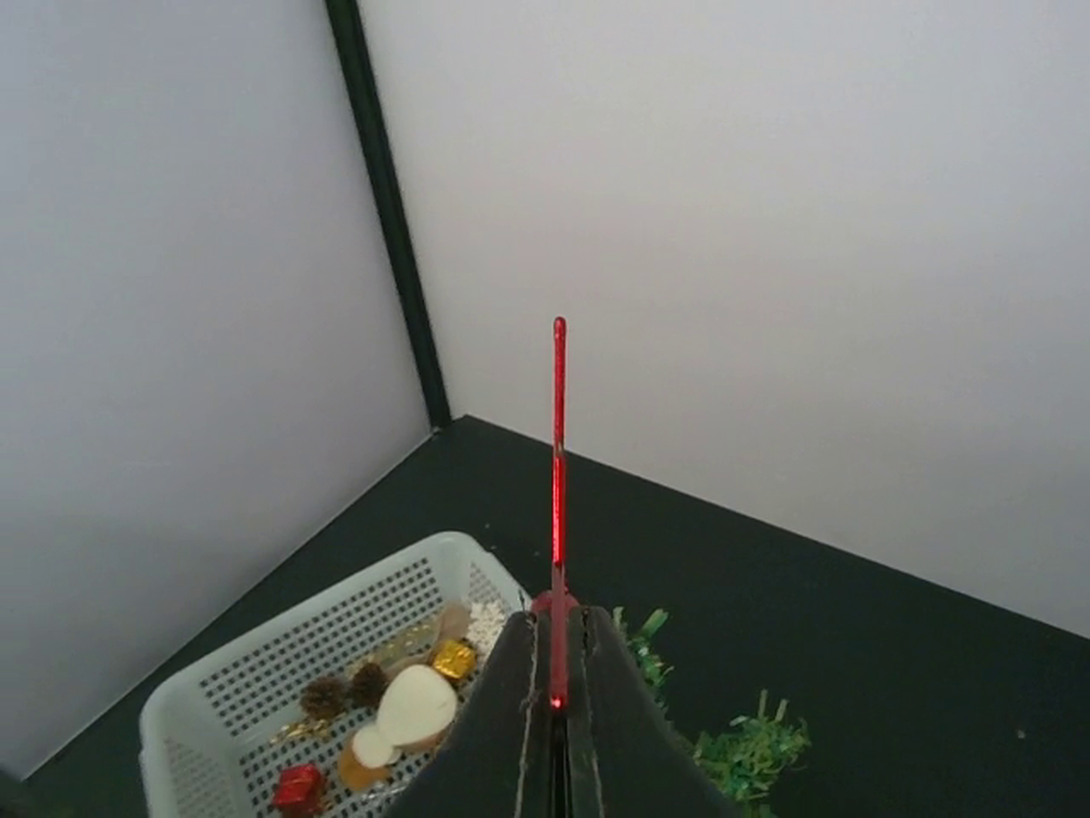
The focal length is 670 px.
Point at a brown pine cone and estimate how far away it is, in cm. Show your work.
Location: (324, 697)
Opposite edges: (300, 698), (344, 698)
Apparent span = 344 − 300 = 44 px
Physical span ≈ 4.5 cm
Distance from the camera = focal length × physical span ÷ apparent span = 670 × 4.5 ÷ 44 = 68.5 cm
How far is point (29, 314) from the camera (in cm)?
60.9
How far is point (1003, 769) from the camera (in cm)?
58.1
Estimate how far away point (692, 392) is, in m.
0.790
